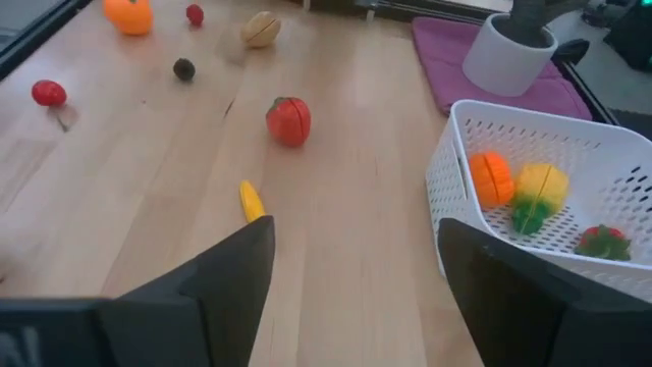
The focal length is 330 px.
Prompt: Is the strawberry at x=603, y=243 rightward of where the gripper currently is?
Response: Yep.

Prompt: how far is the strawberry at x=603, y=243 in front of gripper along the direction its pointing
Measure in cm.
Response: 16.5 cm.

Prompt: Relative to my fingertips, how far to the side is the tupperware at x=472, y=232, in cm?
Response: Right 3.1 cm.

